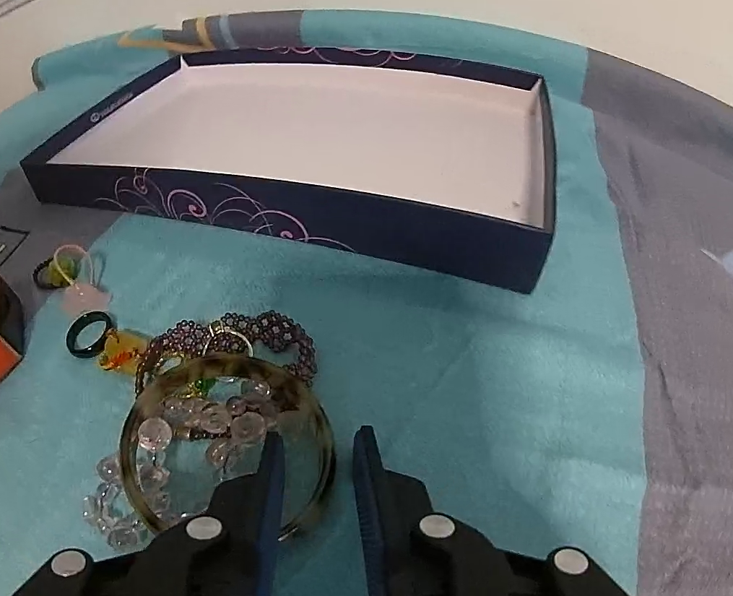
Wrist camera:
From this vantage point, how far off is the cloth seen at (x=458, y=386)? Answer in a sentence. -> The range from the camera to the cloth seen at (x=458, y=386) is 14.0 centimetres.
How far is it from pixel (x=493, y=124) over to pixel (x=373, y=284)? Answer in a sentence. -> The segment joining pixel (x=493, y=124) and pixel (x=373, y=284) has a length of 16.6 centimetres.
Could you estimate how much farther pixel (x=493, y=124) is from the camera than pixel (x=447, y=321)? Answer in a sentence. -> The depth of pixel (x=493, y=124) exceeds that of pixel (x=447, y=321) by 10.8 centimetres.
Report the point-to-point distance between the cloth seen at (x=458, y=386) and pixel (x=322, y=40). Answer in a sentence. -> The straight-line distance between the cloth seen at (x=458, y=386) and pixel (x=322, y=40) is 35.4 centimetres.
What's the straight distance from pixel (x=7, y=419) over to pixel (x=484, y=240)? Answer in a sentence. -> Measured point to point, pixel (x=7, y=419) and pixel (x=484, y=240) are 19.7 centimetres apart.
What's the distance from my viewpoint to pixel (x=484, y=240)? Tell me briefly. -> The scene depth at pixel (x=484, y=240) is 15.6 centimetres.
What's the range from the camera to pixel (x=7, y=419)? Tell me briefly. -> Pixel (x=7, y=419) is at a depth of 12.7 centimetres.
